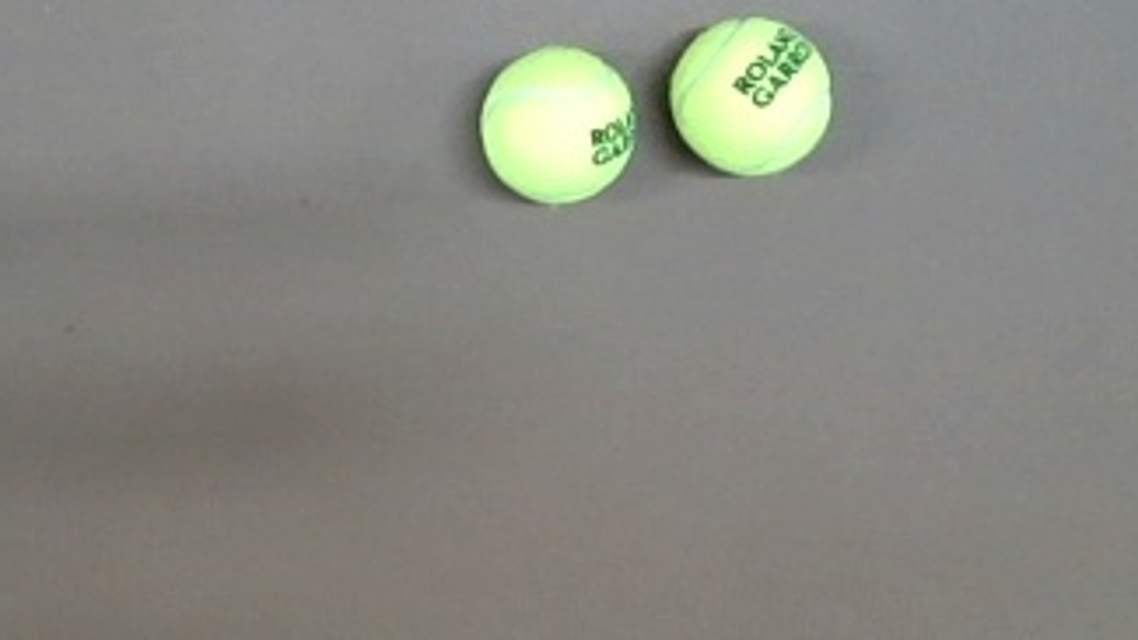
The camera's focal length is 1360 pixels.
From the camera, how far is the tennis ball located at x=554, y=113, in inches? about 22.5 inches
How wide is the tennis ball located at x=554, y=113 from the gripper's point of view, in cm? about 6.4 centimeters
